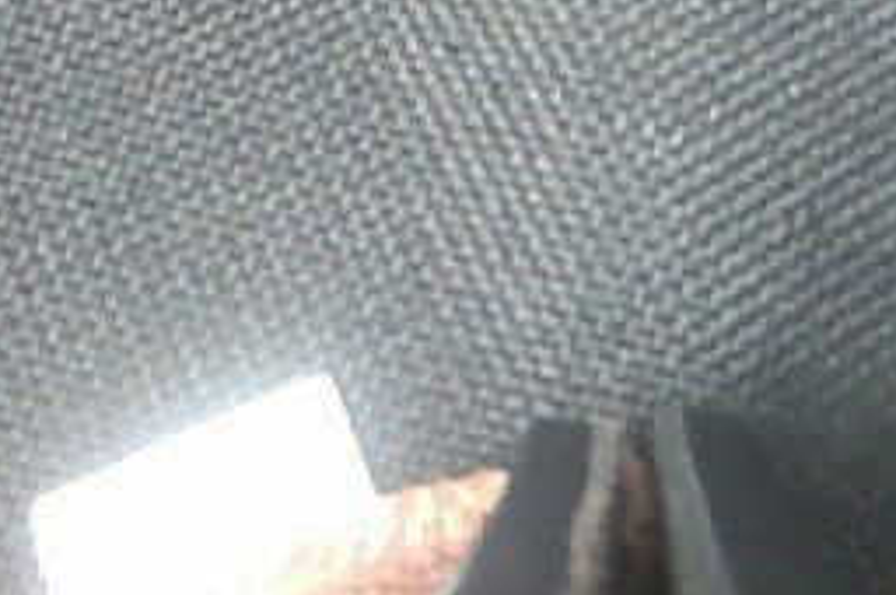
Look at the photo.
What would you say the width of the small white tag is? [cm] Roughly is fine.
Answer: 1 centimetre.
